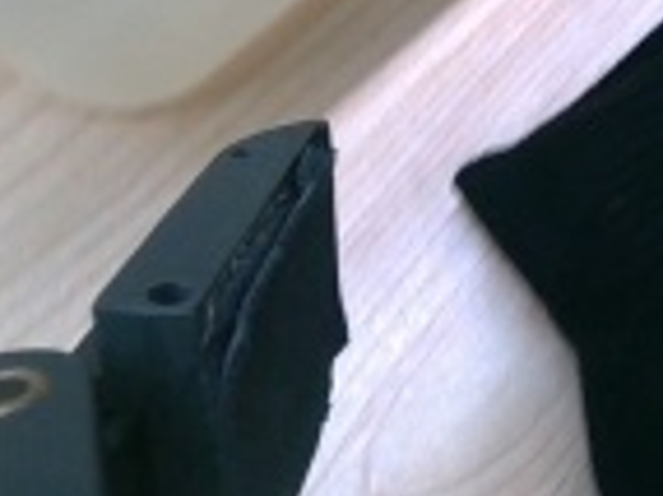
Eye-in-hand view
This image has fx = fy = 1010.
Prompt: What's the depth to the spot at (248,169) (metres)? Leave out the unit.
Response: 0.096

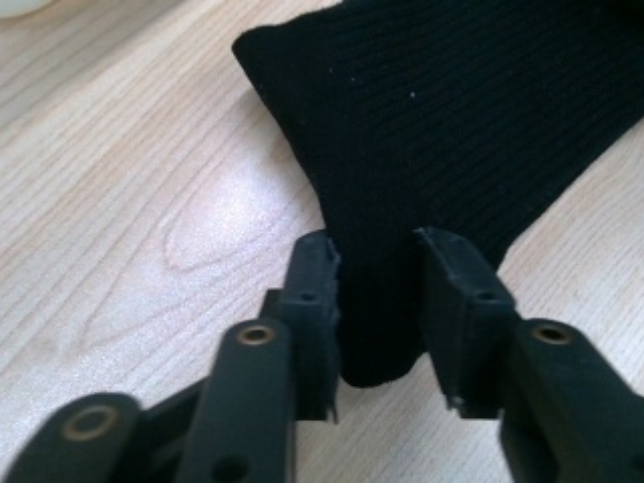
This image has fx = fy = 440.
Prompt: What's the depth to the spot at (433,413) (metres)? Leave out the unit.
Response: 0.115

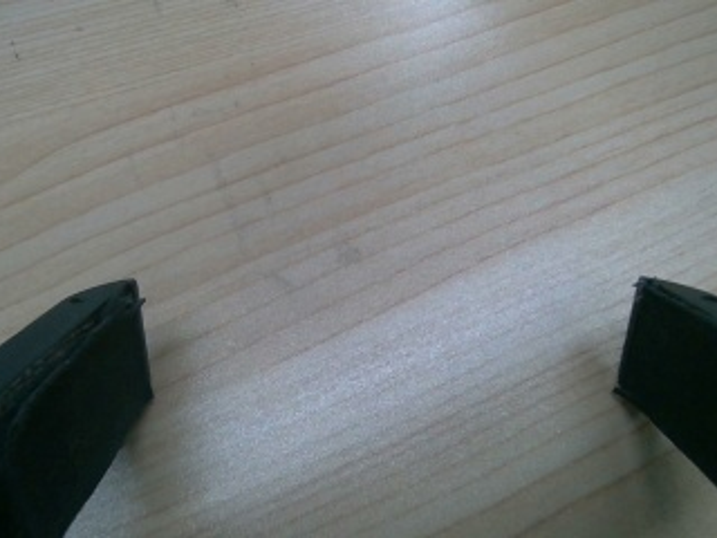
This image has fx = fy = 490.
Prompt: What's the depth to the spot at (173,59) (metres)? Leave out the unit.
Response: 0.136

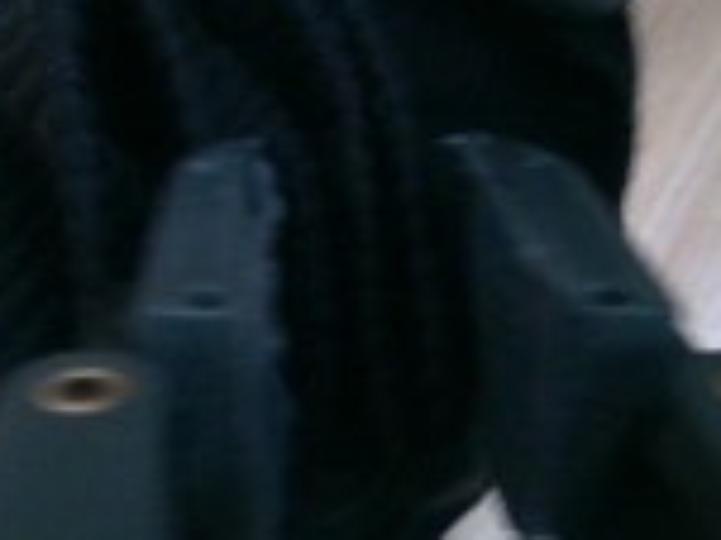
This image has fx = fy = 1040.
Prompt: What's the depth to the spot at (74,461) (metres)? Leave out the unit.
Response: 0.060

